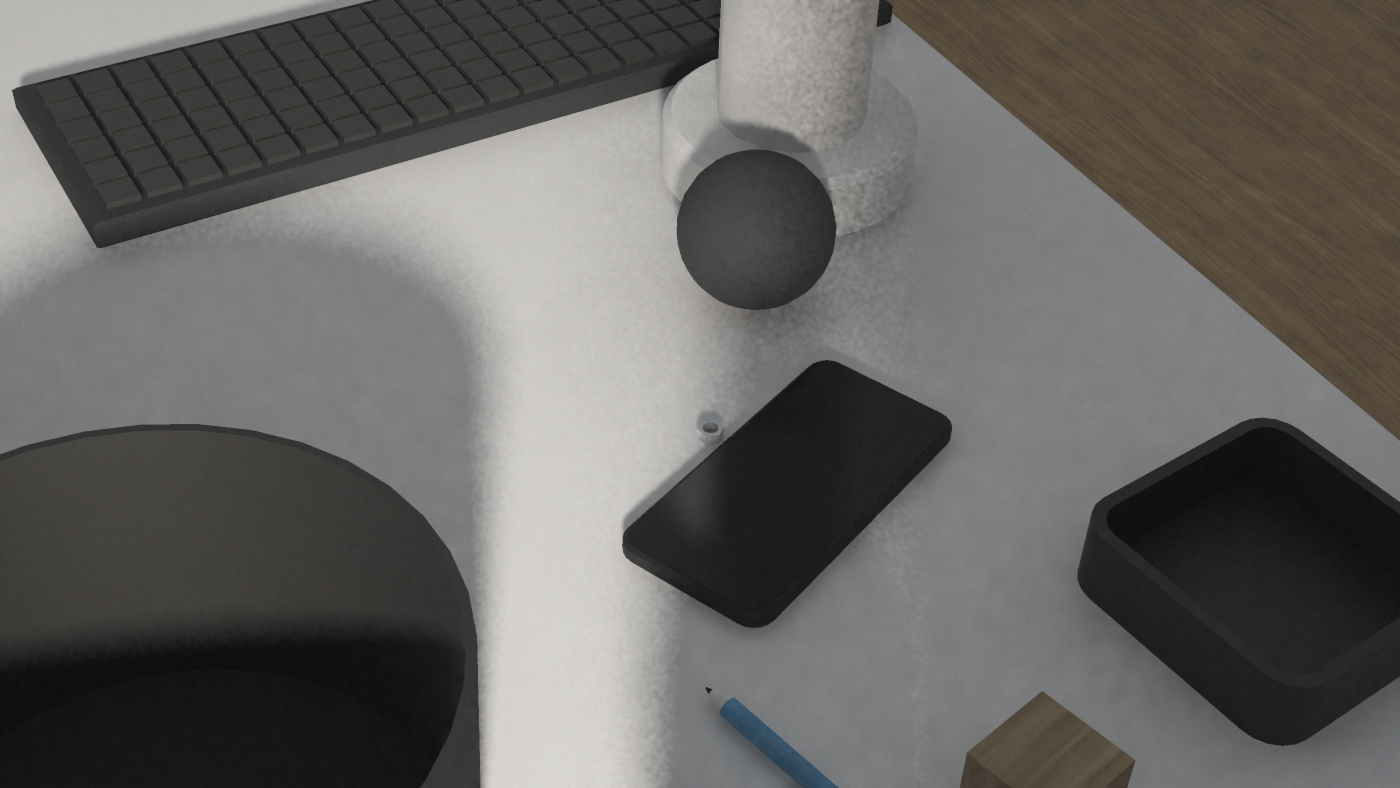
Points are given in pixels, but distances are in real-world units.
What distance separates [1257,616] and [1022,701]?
0.332 feet

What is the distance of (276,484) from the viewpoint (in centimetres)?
60.6

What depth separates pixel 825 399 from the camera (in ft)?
2.56

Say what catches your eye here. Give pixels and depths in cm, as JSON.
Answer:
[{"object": "phone", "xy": [786, 492], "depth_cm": 73.9}, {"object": "ball", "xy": [756, 229], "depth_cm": 78.9}]

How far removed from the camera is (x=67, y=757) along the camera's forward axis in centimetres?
63.6

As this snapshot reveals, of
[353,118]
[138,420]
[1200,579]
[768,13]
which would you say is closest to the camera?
[1200,579]

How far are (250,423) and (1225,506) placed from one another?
39.2cm

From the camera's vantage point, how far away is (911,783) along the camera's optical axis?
0.65m

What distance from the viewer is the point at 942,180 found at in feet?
3.01

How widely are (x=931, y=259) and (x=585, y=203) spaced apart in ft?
0.54

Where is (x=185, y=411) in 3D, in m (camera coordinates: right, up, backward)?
(-0.210, -0.007, -0.774)

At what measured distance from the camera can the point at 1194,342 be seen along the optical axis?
831 millimetres

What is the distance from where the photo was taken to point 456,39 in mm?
967

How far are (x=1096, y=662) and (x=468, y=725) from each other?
267 mm

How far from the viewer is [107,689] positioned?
0.66m

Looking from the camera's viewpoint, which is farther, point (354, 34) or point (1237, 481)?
point (354, 34)

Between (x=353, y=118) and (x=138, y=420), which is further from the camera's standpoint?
(x=353, y=118)

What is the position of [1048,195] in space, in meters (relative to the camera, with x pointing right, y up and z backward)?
(0.167, 0.095, -0.911)
